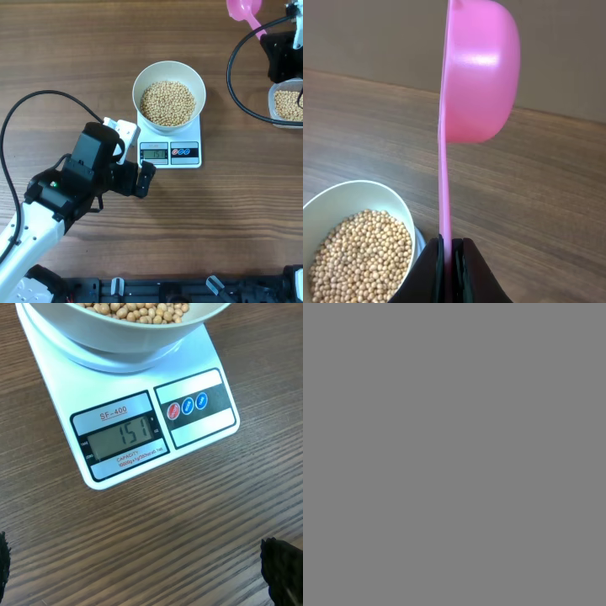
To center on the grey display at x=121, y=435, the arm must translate left.
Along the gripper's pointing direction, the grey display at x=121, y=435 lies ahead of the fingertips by 131 millimetres.
